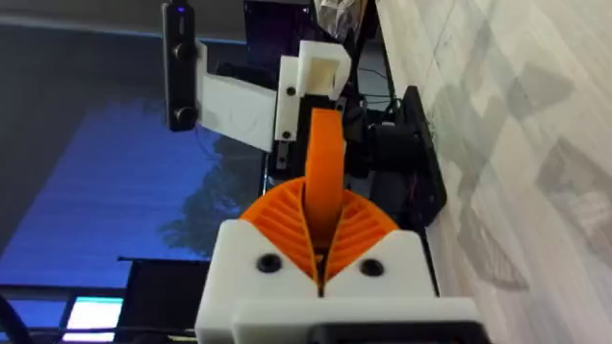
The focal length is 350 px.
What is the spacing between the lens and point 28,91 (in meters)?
2.715

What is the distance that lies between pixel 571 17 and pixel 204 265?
71.17 inches

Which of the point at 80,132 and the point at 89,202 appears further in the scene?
the point at 80,132

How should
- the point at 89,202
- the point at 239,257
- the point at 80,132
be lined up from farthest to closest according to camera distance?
the point at 80,132, the point at 89,202, the point at 239,257

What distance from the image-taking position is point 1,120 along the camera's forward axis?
8.393 feet

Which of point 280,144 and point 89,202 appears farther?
point 89,202

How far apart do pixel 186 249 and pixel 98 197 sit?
0.700 m

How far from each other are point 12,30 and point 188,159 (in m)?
2.058

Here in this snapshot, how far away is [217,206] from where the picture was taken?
95.71 inches

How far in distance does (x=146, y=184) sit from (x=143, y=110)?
67.8 centimetres

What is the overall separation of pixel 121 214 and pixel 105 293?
1.602 feet

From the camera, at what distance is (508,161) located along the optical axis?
0.951 ft

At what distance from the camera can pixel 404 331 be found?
104 mm

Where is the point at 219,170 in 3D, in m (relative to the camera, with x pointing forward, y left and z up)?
(2.573, 0.628, 0.011)

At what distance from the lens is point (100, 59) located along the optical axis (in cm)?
298.9

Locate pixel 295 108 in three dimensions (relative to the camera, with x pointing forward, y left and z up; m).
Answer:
(0.299, 0.009, 0.055)

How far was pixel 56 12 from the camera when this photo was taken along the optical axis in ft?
9.920

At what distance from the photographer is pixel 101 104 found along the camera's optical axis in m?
2.742

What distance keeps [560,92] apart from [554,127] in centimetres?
2.4

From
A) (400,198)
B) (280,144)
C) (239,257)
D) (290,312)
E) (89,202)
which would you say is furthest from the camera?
(89,202)

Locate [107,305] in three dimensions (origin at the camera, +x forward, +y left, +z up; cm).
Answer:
(209.9, 117.4, -78.9)

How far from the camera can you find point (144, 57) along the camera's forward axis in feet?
10.059
